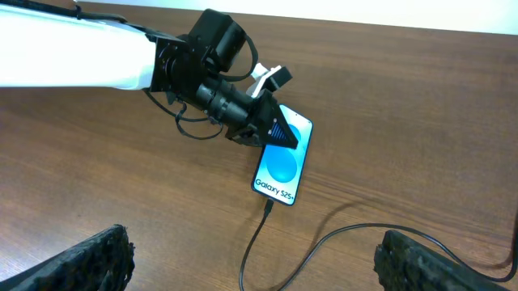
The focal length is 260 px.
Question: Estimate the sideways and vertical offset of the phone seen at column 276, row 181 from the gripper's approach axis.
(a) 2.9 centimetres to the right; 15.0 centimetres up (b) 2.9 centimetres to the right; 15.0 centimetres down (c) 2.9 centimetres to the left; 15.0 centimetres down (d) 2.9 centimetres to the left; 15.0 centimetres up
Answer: b

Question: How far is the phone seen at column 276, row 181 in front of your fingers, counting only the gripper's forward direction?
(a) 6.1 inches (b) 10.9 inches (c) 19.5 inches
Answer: b

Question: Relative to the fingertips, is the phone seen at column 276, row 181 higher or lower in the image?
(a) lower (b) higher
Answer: b

